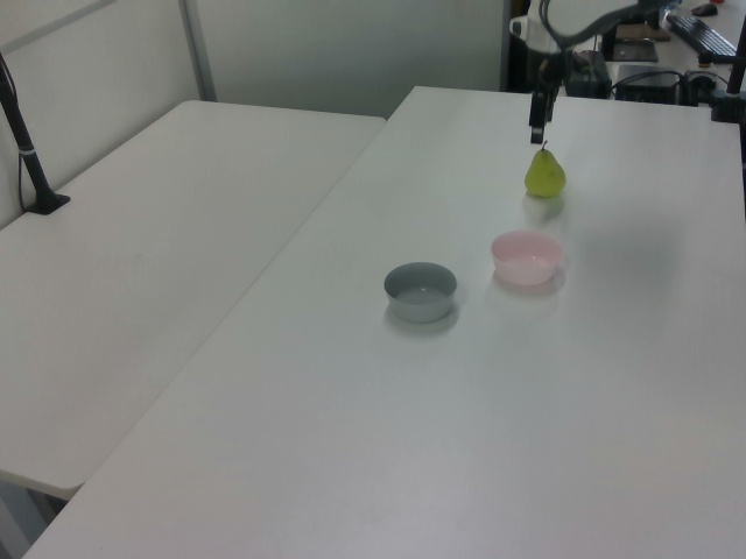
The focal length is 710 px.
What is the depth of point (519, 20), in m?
1.230
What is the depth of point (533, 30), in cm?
118.4
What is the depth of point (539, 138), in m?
1.278
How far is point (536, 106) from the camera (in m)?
1.229
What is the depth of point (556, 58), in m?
1.202
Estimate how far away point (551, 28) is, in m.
1.066
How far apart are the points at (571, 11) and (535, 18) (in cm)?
14.9
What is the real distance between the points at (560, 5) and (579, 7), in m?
0.030
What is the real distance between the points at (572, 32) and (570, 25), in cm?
1.1
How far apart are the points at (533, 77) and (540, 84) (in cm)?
1.7
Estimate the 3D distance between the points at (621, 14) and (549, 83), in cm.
23.5
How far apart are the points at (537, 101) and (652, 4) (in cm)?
27.9
